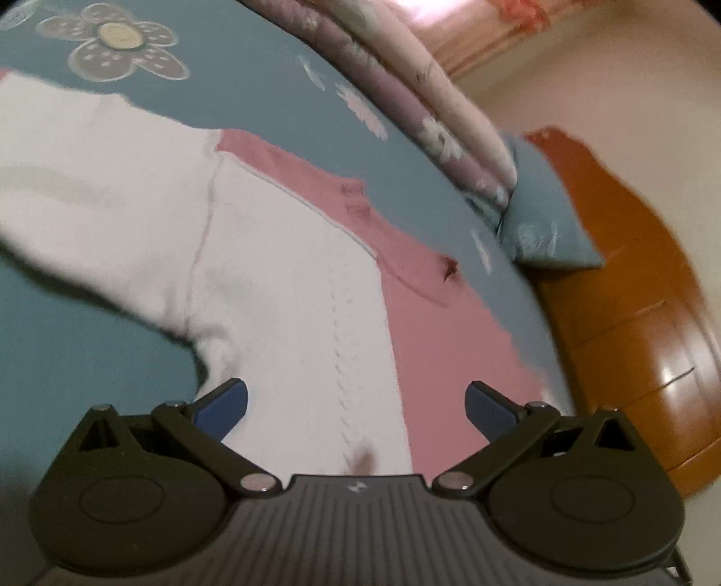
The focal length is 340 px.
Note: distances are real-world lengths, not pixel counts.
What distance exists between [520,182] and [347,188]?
96.7cm

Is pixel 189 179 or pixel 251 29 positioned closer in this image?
pixel 189 179

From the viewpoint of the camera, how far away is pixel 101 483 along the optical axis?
1.95 inches

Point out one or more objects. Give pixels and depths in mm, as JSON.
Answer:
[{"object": "blue pillow", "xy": [545, 226], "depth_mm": 970}, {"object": "orange wooden headboard", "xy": [631, 316], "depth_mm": 856}]

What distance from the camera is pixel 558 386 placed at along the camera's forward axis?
80.2 cm

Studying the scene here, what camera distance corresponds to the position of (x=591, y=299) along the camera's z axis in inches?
38.18

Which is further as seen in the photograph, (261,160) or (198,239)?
(261,160)

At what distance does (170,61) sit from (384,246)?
279 mm

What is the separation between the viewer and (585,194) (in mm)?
1155

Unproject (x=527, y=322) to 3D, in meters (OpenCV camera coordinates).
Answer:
(0.436, 0.046, 0.783)

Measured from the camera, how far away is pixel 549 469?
0.197 feet

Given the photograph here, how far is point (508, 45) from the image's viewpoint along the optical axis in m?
1.651

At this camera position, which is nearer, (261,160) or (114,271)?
(114,271)

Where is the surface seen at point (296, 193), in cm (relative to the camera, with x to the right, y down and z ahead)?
(-4.4, -8.3, 24.0)

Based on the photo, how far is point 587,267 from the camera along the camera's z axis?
1018mm

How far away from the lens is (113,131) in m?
0.133

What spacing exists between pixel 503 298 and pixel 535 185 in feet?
2.014

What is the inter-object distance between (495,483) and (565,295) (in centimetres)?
121.8
